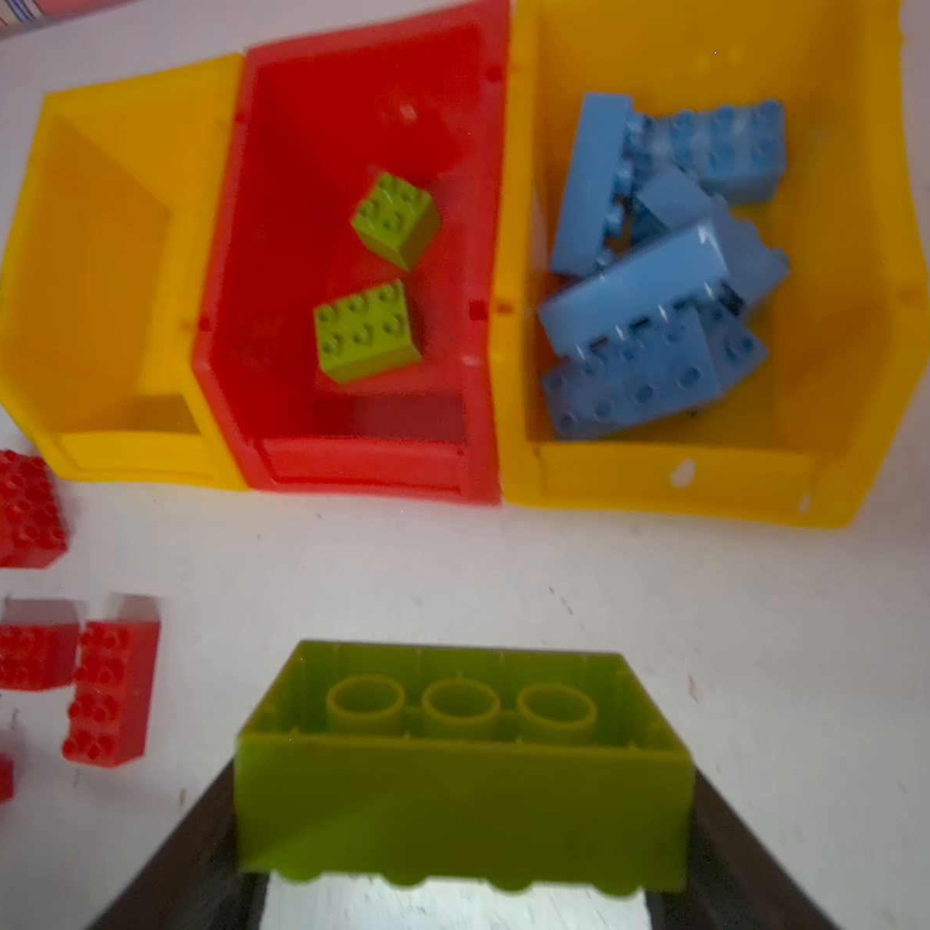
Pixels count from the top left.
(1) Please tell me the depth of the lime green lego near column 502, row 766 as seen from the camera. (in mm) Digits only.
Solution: 71
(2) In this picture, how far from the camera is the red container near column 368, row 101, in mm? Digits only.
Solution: 240
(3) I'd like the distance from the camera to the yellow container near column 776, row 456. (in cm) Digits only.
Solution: 17.3
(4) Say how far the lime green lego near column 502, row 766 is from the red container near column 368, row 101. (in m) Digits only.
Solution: 0.260
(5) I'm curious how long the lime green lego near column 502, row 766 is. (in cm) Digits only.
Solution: 6.2
